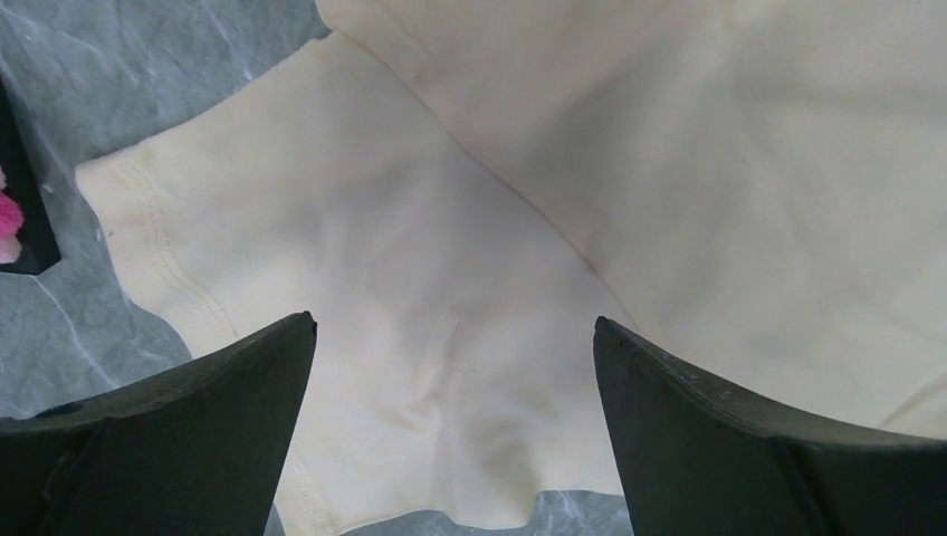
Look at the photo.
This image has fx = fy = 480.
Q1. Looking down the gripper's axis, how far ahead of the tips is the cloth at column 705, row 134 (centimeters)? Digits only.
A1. 4.1

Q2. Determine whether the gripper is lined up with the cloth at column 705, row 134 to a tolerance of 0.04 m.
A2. No

